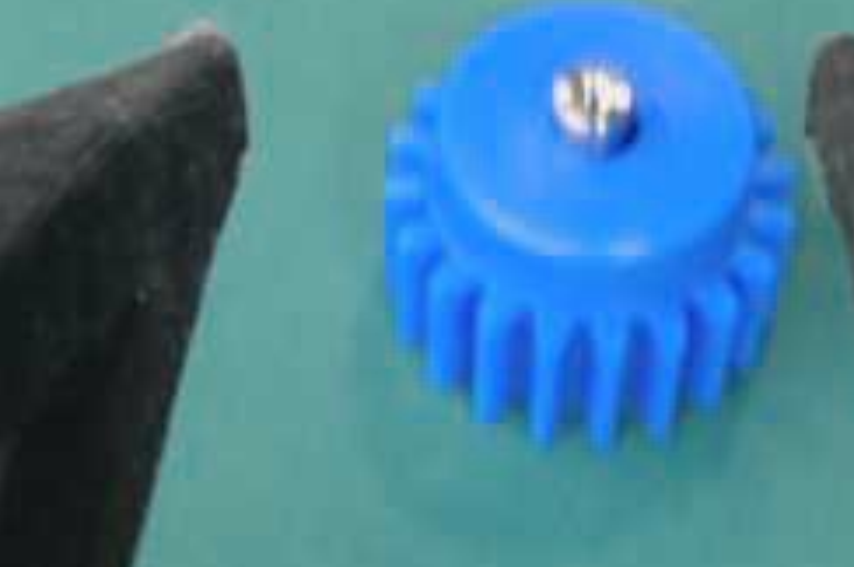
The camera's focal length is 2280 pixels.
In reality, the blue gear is 6.3cm wide.
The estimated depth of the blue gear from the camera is 33.5cm.
